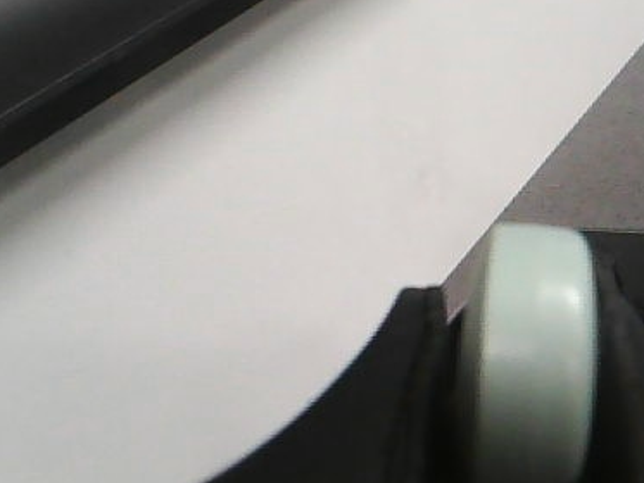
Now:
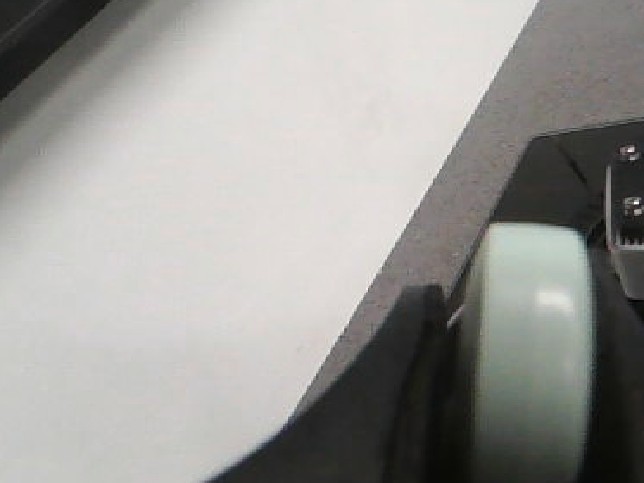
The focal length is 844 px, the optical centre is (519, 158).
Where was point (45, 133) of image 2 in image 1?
[121, 143]
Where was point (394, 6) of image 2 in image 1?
[463, 80]
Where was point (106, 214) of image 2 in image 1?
[157, 230]
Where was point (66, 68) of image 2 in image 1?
[154, 85]
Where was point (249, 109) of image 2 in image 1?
[310, 154]
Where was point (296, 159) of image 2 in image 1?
[343, 209]
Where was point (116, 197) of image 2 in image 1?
[171, 215]
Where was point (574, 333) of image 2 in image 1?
moved
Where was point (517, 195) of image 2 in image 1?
hidden
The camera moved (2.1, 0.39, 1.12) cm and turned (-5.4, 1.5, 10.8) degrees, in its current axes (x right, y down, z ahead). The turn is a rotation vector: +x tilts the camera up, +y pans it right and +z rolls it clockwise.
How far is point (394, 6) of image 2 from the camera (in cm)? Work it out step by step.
Match in image 1: (463, 80)
Lens distortion: small
Without the rotation = (463, 80) rotated by (5.4, -1.5, -10.8) degrees = (419, 13)
Parallax in x = 419 - 394 = 25 px
Pixels from centre = 419 - 519 = -100 px
Depth = (focal length * move right - pixels from centre * move ahead) / parallax = (844 * 2.1 - (-100) * 1.12) / 25 = (1772.4 - (-112)) / 25 = 1884.4 / 25 = 75.4 cm
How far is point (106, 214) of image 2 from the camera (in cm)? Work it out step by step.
Match in image 1: (157, 230)
Lens distortion: small
Without the rotation = (157, 230) rotated by (5.4, -1.5, -10.8) degrees = (146, 220)
Parallax in x = 146 - 106 = 40 px
Pixels from centre = 146 - 519 = -373 px
Depth = (focal length * move right - pixels from centre * move ahead) / parallax = (844 * 2.1 - (-373) * 1.12) / 40 = (1772.4 - (-417.76)) / 40 = 2190.16 / 40 = 54.8 cm
